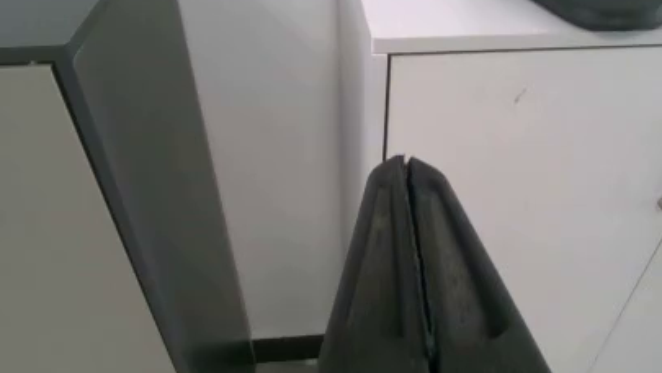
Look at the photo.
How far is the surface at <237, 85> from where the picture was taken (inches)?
28.1 in

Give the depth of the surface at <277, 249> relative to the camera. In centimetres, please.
94.2 cm

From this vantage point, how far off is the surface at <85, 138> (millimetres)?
377 mm

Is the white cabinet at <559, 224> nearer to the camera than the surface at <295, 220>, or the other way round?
the white cabinet at <559, 224>

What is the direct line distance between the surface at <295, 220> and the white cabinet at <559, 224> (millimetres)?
503 mm

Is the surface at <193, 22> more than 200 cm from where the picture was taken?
no

